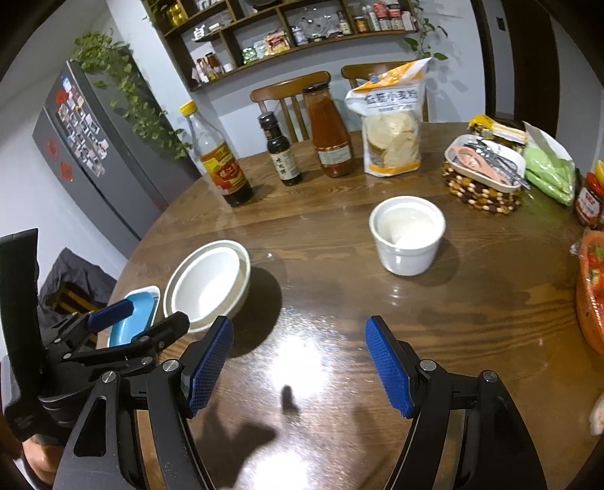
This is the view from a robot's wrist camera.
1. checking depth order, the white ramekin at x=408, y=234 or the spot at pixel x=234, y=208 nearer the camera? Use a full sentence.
Comparing the white ramekin at x=408, y=234 with the spot at pixel x=234, y=208, the nearer to the camera is the white ramekin at x=408, y=234.
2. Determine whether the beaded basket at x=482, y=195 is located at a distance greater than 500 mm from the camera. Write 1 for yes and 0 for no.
0
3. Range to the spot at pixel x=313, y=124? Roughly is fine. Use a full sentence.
The spot at pixel x=313, y=124 is at a depth of 362 mm.
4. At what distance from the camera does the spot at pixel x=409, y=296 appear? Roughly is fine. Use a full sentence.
From where the picture was taken, the spot at pixel x=409, y=296 is about 245 mm away.
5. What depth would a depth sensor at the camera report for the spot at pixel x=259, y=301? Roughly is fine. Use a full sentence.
The spot at pixel x=259, y=301 appears at a camera distance of 308 mm.
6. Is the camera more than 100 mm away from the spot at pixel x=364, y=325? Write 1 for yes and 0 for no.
1
